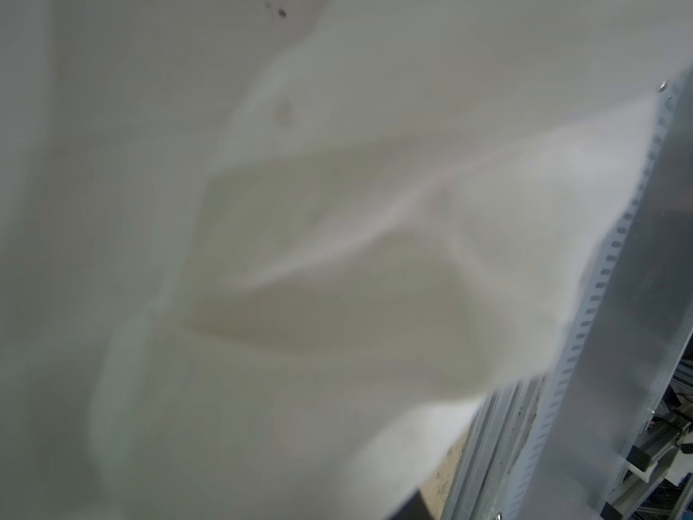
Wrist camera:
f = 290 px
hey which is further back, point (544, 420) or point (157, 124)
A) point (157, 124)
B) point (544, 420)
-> B) point (544, 420)
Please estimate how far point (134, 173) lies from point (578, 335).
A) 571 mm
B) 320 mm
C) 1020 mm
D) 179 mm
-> B) 320 mm
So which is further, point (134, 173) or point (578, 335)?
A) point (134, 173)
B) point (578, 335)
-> B) point (578, 335)
